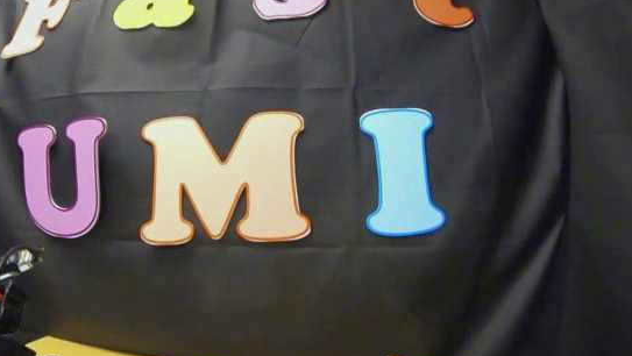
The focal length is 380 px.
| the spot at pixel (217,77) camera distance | 84.1 centimetres. |
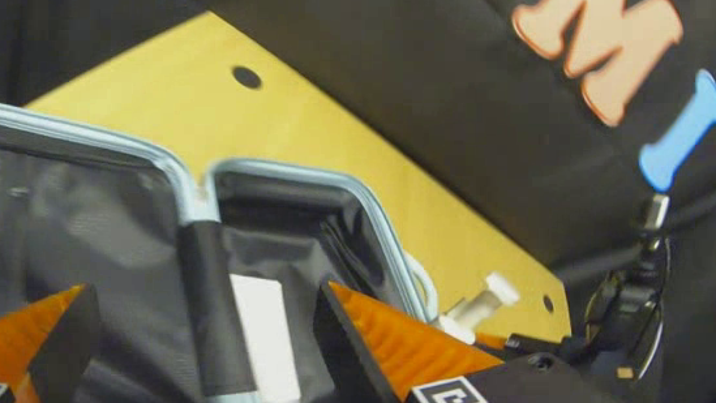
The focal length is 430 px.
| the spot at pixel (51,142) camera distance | 24.3 centimetres. |
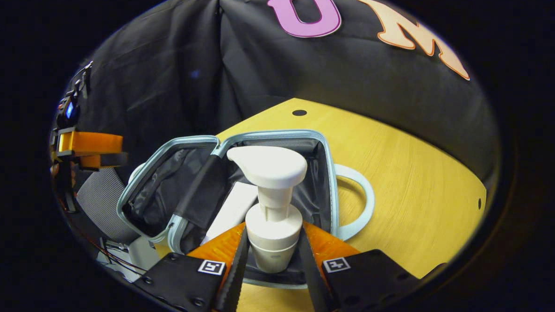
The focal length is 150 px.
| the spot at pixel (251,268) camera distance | 16.5 centimetres. |
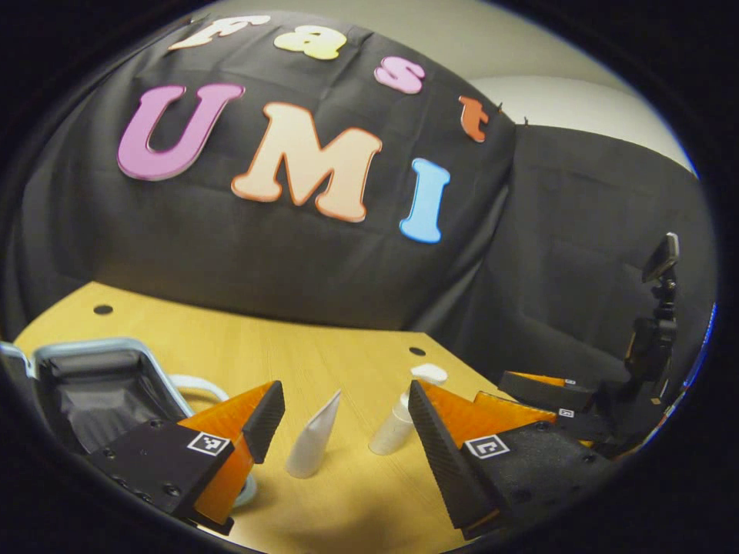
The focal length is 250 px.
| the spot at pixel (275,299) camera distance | 58.0 centimetres. |
